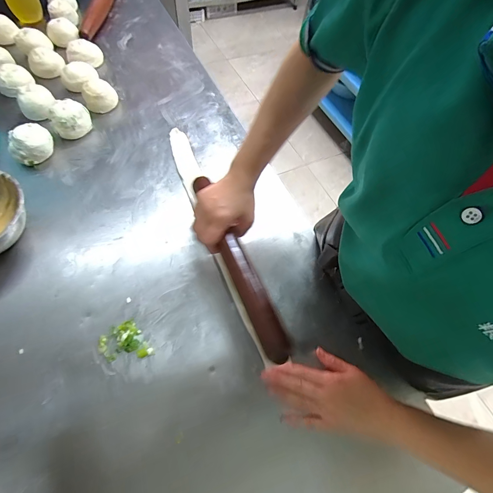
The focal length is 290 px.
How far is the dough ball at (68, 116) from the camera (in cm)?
62.5
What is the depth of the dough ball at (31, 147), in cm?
58.5
